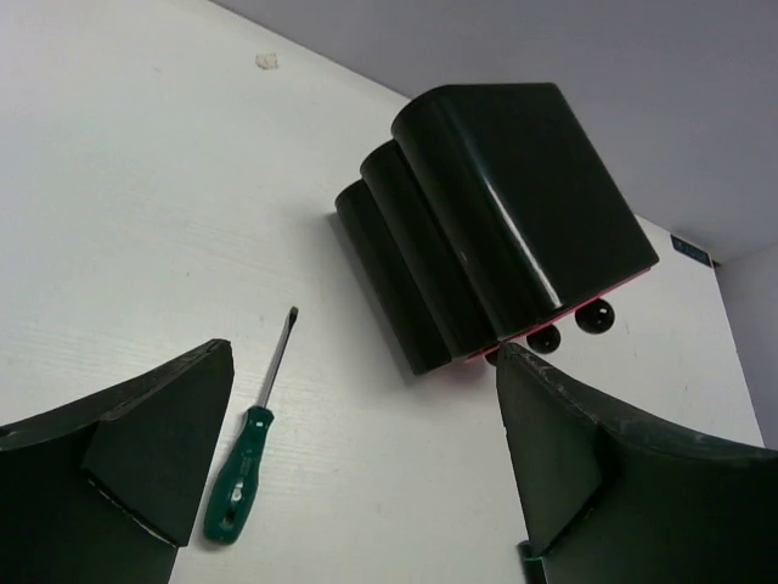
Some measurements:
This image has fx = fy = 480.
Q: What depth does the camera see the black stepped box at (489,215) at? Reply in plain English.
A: The black stepped box at (489,215) sits 34.5 cm from the camera.
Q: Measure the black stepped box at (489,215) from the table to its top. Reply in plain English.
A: As it sits, the black stepped box at (489,215) is 18.5 cm tall.
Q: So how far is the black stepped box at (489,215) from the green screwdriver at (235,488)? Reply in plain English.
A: A straight line from the black stepped box at (489,215) to the green screwdriver at (235,488) would be 26.5 cm long.
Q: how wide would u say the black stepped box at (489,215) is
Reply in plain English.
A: The estimated width of the black stepped box at (489,215) is 23.0 cm.
